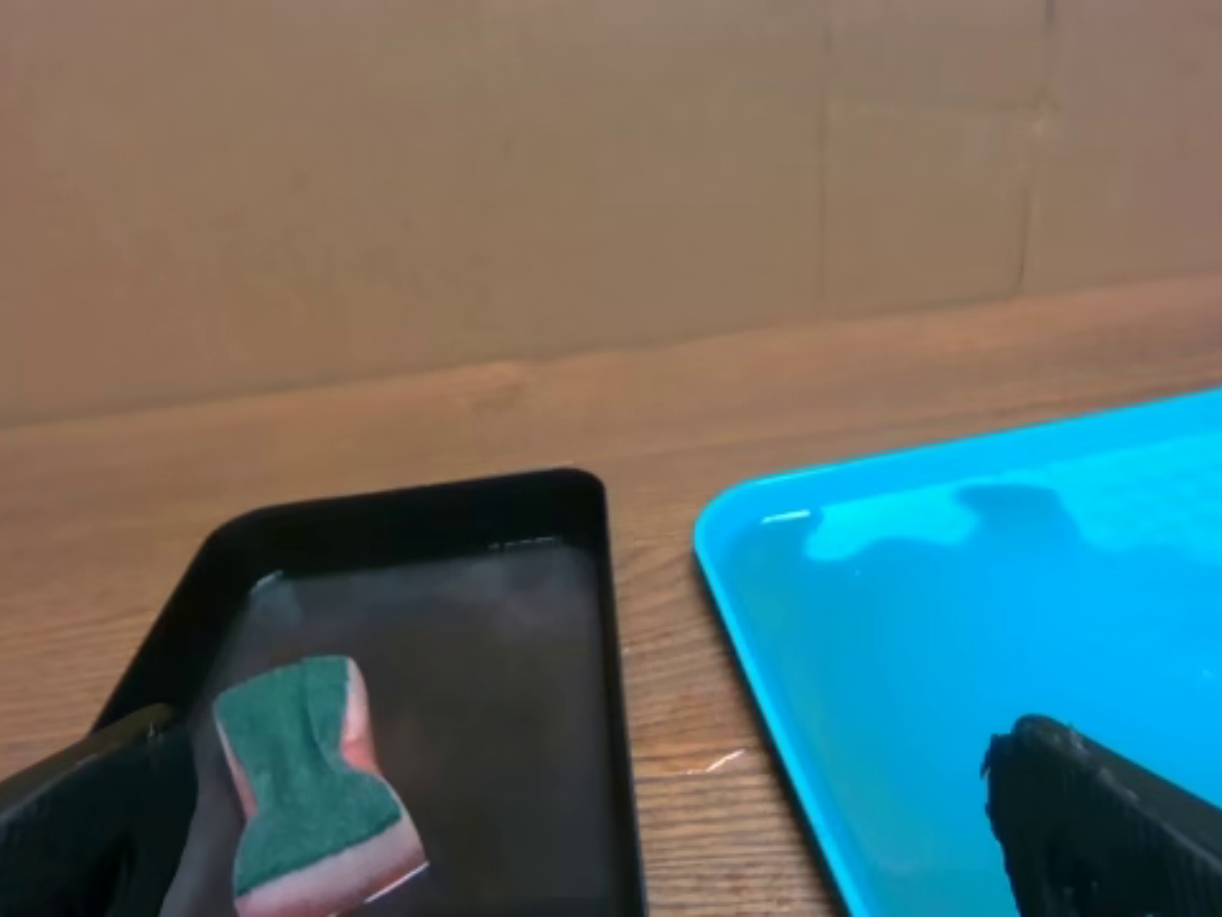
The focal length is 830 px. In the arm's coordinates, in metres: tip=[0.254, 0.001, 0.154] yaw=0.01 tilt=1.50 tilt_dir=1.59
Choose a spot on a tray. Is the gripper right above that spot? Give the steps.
Tray: at (1103, 599)
Where the gripper would land: below the picture
Gap right in the picture ≈ 0.185 m
Gap up in the picture ≈ 0.191 m
Picture right, in the arm's axes = (cos(yaw), sin(yaw)) = (cos(0.01), sin(0.01)) = (1.000, 0.010)
Picture up, in the arm's axes = (-sin(yaw), cos(yaw)) = (-0.010, 1.000)
Move = gap right · picture right + gap up · picture up = 0.185 · (1.000, 0.010) + 0.191 · (-0.010, 1.000) = (0.183, 0.193) m
Target = tip + move = (0.254, 0.001) + (0.183, 0.193) = (0.437, 0.194) m
Distance to move = √(0.183² + 0.193²) = 0.266 m
Lined up (within 0.02 m)? 0.266 ≥ 0.02, so no
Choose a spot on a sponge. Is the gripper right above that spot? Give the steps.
Sponge: at (306, 773)
Where the gripper would land: below the picture
Gap right in the picture ≈ -0.112 m
Gap up in the picture ≈ 0.116 m
Picture right, in the arm's axes = (cos(yaw), sin(yaw)) = (cos(0.01), sin(0.01)) = (1.000, 0.010)
Picture up, in the arm's axes = (-sin(yaw), cos(yaw)) = (-0.010, 1.000)
Move = gap right · picture right + gap up · picture up = -0.112 · (1.000, 0.010) + 0.116 · (-0.010, 1.000) = (-0.113, 0.115) m
Target = tip + move = (0.254, 0.001) + (-0.113, 0.115) = (0.141, 0.116) m
Distance to move = √((-0.113)² + 0.115²) = 0.161 m
Lined up (within 0.02 m)? 0.161 ≥ 0.02, so no
